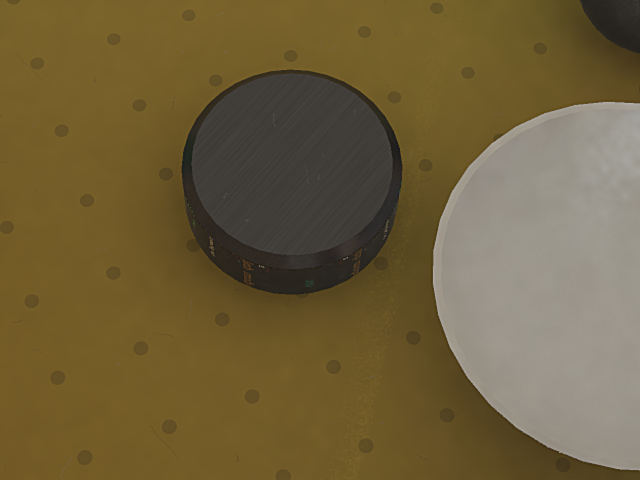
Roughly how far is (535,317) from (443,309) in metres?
0.056

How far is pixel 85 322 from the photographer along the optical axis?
595 millimetres

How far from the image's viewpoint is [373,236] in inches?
22.78

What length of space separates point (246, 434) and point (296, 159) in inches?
4.19

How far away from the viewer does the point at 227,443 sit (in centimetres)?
57.8

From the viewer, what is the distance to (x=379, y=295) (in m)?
0.603

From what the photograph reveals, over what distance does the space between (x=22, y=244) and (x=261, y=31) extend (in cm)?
13.6

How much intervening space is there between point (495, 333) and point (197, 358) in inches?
4.53

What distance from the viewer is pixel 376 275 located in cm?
60.6

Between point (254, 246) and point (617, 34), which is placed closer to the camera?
point (254, 246)

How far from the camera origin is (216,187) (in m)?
0.580

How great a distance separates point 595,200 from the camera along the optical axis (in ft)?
2.008

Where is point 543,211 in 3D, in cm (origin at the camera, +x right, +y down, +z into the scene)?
(8.9, -1.1, 60.9)

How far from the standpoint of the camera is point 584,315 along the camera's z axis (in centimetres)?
59.8

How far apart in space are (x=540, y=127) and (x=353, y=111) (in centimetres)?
7.2

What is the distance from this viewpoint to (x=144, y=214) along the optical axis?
61.3cm

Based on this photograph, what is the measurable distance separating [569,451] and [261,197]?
0.148 meters

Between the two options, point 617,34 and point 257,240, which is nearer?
point 257,240

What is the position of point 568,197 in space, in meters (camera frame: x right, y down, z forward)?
(0.099, -0.017, 0.610)

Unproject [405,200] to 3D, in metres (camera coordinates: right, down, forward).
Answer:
(0.035, -0.016, 0.619)
